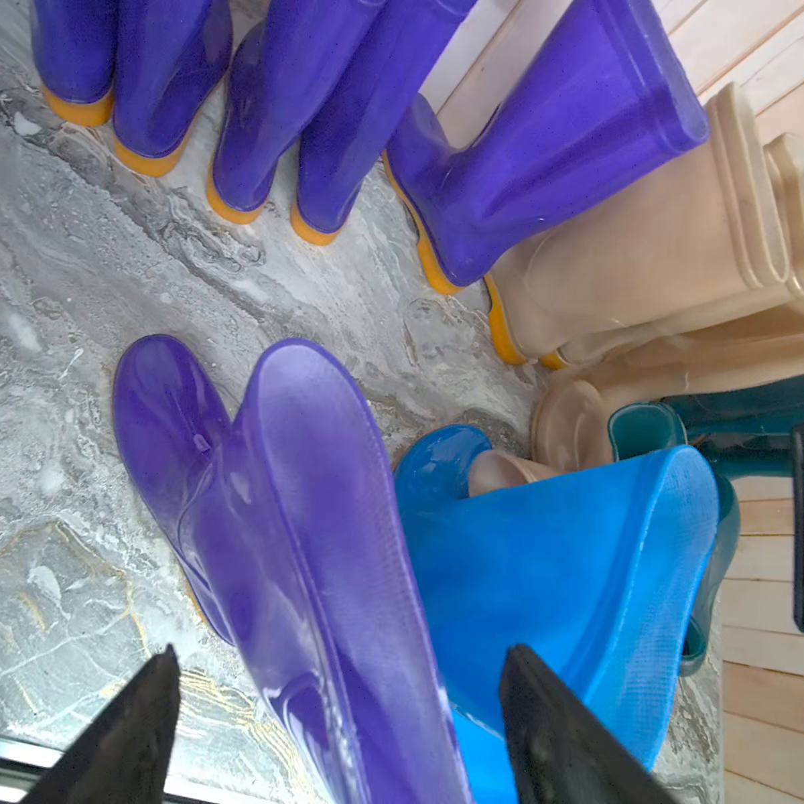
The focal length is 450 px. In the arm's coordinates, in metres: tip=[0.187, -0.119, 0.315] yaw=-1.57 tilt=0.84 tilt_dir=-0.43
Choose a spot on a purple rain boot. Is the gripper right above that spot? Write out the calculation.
Purple rain boot: at (175, 37)
Going straight down, the gripper lands at: (181, 577)
Gap right in the image ≈ -0.048 m
Gap up in the image ≈ 0.329 m
Image right, in the arm's axes = (cos(yaw), sin(yaw)) = (cos(-1.57), sin(-1.57)) = (0.001, -1.000)
Image up, in the arm's axes = (-sin(yaw), cos(yaw)) = (1.000, 0.001)
Move = gap right × image right + gap up × image up = -0.048 × (0.001, -1.000) + 0.329 × (1.000, 0.001) = (0.329, 0.048) m
New position = tip + move = (0.187, -0.119) + (0.329, 0.048) = (0.516, -0.071) m
Distance to move = √(0.329² + 0.048²) = 0.332 m
Lined up (within 0.02 m)? 0.332 ≥ 0.02, so no
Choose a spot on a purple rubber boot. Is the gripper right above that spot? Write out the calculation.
Purple rubber boot: at (346, 138)
Going straight down, the gripper lands at: (181, 577)
Gap right in the image ≈ 0.082 m
Gap up in the image ≈ 0.314 m
Image right, in the arm's axes = (cos(yaw), sin(yaw)) = (cos(-1.57), sin(-1.57)) = (0.001, -1.000)
Image up, in the arm's axes = (-sin(yaw), cos(yaw)) = (1.000, 0.001)
Move = gap right × image right + gap up × image up = 0.082 × (0.001, -1.000) + 0.314 × (1.000, 0.001) = (0.314, -0.082) m
New position = tip + move = (0.187, -0.119) + (0.314, -0.082) = (0.501, -0.201) m
Distance to move = √(0.314² + (-0.082)²) = 0.325 m
Lined up (within 0.02 m)? 0.325 ≥ 0.02, so no
